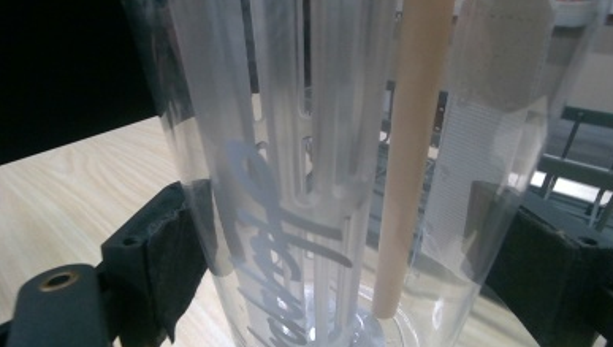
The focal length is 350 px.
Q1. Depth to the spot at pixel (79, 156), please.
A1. 40.7 cm

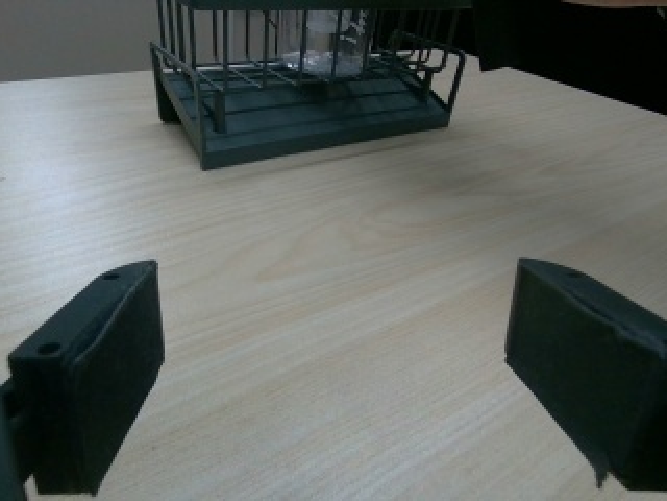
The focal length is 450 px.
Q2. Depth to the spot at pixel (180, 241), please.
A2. 22.9 cm

